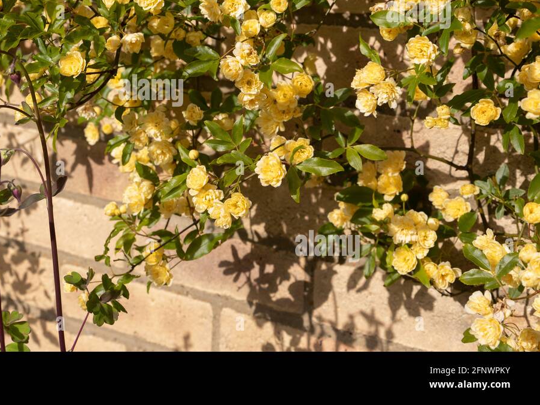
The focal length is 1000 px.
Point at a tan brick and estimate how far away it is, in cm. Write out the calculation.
Position in the image: (387, 309)
Edge pixels: (314, 289), (472, 345)
Size in pixels = √((472 − 314)² + (345 − 289)²) = 168 px
True size ≈ 14.5 cm
Distance = focal length × true size / size in pixels = 1000 × 14.5 / 168 = 86.3 cm
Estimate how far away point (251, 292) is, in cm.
93.2
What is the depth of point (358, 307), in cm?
88.3
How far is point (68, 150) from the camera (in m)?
1.001
